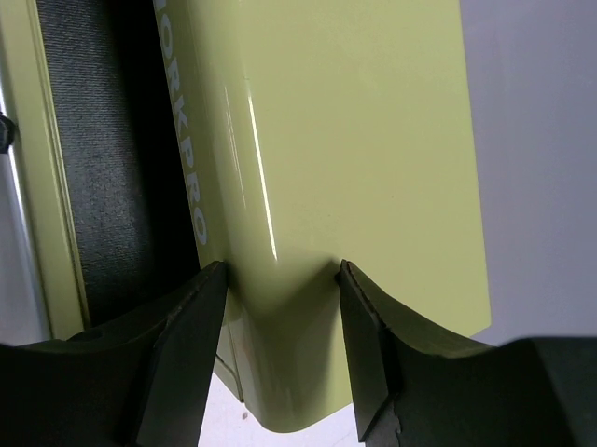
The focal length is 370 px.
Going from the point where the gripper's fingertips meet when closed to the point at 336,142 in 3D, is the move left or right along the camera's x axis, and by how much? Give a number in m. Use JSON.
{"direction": "right", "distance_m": 0.022}

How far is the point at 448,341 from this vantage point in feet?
0.234

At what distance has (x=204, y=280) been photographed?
11.6cm

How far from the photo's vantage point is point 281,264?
0.139m

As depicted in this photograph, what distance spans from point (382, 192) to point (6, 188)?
6.14 inches

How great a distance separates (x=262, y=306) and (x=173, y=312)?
5.1cm

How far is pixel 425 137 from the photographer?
0.173 m

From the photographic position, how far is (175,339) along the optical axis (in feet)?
0.281

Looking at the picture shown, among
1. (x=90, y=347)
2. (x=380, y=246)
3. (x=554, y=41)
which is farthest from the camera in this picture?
(x=554, y=41)

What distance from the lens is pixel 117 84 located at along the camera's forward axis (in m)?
0.170

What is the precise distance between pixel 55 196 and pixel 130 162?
0.117ft

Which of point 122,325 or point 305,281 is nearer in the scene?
point 122,325

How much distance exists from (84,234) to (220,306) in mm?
74

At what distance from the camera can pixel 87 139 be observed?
163 millimetres

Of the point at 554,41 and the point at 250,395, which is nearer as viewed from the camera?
the point at 250,395

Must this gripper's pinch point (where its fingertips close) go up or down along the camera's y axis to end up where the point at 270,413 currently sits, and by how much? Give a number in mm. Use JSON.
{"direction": "down", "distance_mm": 56}

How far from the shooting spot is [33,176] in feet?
0.484

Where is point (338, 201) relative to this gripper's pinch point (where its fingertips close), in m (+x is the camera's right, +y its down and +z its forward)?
(0.022, -0.028, 0.000)

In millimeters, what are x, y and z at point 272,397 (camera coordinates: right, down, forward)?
(-10, 65, 141)

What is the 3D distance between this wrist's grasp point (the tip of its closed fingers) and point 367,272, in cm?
3.7

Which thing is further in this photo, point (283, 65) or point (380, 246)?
point (380, 246)

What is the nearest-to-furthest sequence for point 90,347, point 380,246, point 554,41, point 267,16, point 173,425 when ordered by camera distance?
point 90,347
point 173,425
point 267,16
point 380,246
point 554,41

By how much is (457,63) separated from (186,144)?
0.139 meters

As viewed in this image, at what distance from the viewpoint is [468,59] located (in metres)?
0.390

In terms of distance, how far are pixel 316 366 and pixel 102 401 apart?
3.94 inches

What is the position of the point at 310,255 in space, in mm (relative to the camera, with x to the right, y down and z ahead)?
(4, 10, 144)

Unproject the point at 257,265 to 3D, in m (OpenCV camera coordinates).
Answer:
(-0.015, 0.014, 0.136)
